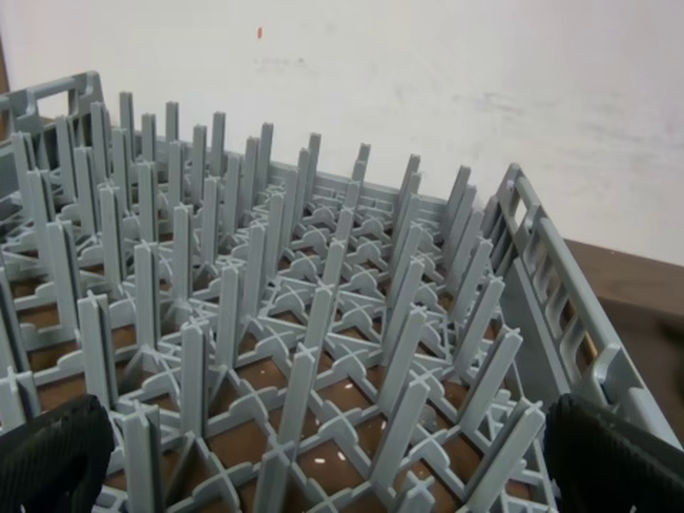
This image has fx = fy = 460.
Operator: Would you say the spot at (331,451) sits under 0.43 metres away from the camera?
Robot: Yes.
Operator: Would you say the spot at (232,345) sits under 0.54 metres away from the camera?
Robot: Yes.
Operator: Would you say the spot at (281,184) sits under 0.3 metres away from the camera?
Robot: No.
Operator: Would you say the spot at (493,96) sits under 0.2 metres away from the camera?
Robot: No.
